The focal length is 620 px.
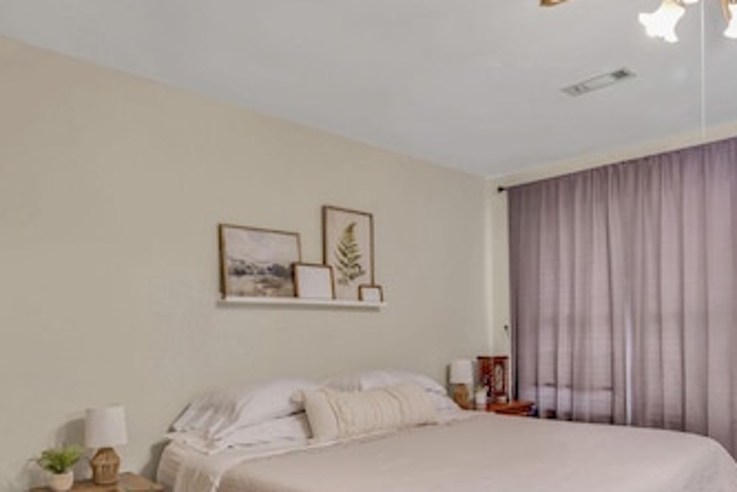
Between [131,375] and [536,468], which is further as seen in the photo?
[131,375]

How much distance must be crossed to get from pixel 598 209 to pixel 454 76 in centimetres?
166

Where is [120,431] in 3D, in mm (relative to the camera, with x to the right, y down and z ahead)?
(-1046, 797, 2621)

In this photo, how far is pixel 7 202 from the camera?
109 inches

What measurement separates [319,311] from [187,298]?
2.76ft

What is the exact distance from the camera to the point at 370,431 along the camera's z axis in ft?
10.1

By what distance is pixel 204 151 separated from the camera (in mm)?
3374

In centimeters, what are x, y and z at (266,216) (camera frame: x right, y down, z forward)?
(-56, -15, 358)

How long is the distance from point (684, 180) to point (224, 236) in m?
2.77

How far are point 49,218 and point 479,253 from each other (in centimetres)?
302

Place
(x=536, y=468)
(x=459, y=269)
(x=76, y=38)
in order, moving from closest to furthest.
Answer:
(x=536, y=468) → (x=76, y=38) → (x=459, y=269)

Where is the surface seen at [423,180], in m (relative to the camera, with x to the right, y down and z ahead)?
(0.41, -0.44, 4.49)

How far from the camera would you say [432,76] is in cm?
310

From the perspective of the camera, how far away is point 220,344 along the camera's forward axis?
3.30m

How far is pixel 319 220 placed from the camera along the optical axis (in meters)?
3.81

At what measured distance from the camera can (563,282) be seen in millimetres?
4292

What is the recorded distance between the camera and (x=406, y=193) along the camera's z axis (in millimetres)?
4346

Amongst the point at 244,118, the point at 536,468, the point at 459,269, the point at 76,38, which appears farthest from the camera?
the point at 459,269

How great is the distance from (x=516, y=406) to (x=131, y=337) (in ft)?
8.41

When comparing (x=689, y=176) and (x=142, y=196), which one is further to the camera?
(x=689, y=176)

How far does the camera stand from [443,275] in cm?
452

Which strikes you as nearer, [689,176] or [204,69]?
[204,69]

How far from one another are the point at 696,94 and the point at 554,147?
41.5 inches
